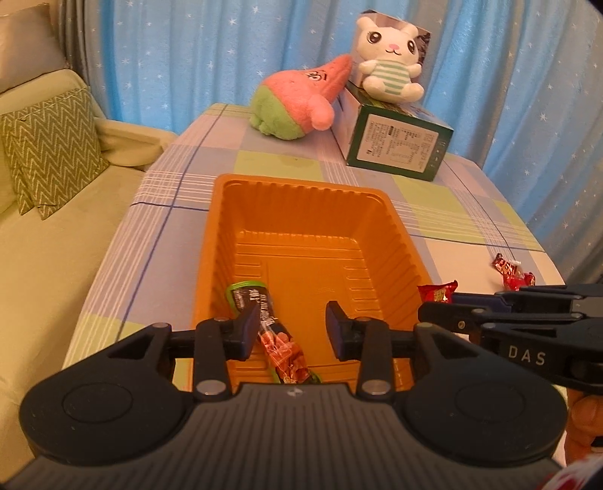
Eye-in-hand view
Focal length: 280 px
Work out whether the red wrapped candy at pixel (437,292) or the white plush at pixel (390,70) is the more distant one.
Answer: white plush
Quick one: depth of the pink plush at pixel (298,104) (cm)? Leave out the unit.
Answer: 48.2
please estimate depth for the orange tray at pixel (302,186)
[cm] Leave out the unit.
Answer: 32.3
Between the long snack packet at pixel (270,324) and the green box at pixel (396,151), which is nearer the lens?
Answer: long snack packet
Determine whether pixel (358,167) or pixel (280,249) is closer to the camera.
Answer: pixel (280,249)
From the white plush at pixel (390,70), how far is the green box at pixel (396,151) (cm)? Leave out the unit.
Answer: 15.6
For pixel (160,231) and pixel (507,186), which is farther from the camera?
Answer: pixel (507,186)
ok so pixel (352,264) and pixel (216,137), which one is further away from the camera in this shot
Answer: pixel (216,137)
